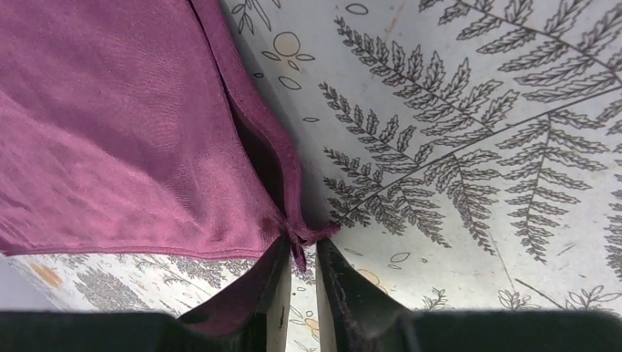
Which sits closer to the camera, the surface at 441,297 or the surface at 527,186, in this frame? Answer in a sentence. It's the surface at 527,186.
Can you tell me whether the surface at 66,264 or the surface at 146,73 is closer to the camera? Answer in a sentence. The nearer one is the surface at 146,73.
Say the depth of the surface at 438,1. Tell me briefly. 81 mm, roughly.
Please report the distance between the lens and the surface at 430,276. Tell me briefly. Maybe 132 mm.
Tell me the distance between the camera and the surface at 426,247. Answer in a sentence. The surface at 426,247 sits about 125 mm away.
